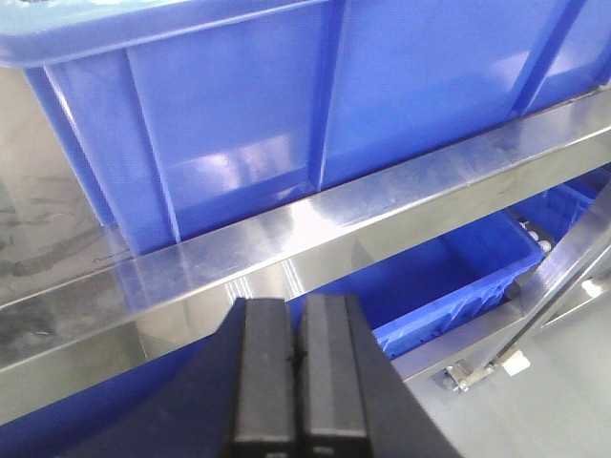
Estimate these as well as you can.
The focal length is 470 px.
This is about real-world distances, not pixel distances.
As the crow flies, the spot at x=509, y=440 to the spot at x=480, y=379 is 13.4 centimetres.
In this image, the depth of the spot at x=74, y=42 is roughly 16.7 centimetres.
The image puts the spot at x=534, y=158 at a depth of 34.4 centimetres.
In the depth comparison of the spot at x=480, y=379 and the spot at x=387, y=232, the closer one is the spot at x=387, y=232.
Between the spot at x=509, y=440 and the spot at x=67, y=341, the one that lies farther from the camera is the spot at x=509, y=440.
The spot at x=336, y=398 lies at roughly 7.9 centimetres from the camera.
